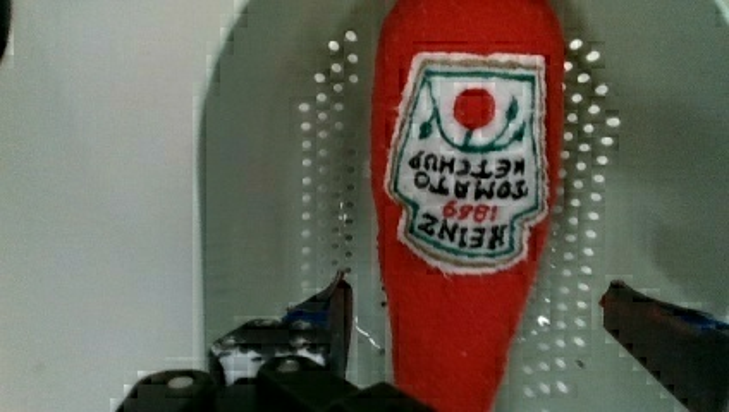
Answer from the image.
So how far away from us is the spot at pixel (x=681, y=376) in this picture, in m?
I'd say 0.131 metres.
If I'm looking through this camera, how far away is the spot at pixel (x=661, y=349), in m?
Maybe 0.140 metres.
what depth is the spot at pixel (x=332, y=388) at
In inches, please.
3.7 inches or so.
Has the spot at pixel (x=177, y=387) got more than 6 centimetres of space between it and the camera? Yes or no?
Yes.
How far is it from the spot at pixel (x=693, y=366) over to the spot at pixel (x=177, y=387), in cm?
Around 11.5 centimetres.
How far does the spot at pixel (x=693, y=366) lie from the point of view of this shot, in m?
0.126 metres or so.
